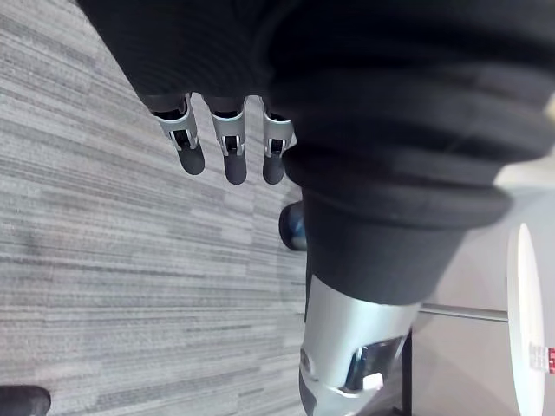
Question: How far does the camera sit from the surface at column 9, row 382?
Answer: 424 millimeters

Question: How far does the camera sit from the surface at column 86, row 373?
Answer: 499 millimeters

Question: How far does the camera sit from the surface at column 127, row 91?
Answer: 576 millimeters

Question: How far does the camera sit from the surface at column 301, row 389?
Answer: 115 millimeters

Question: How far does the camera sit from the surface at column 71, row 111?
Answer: 504 millimeters

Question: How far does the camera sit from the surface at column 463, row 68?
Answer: 45 millimeters

